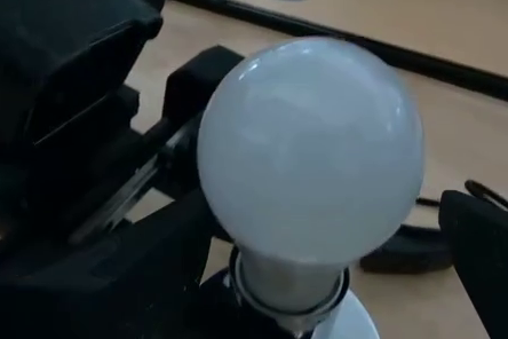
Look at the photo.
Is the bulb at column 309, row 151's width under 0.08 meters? Yes.
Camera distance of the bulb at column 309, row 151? Roughly 78 millimeters.
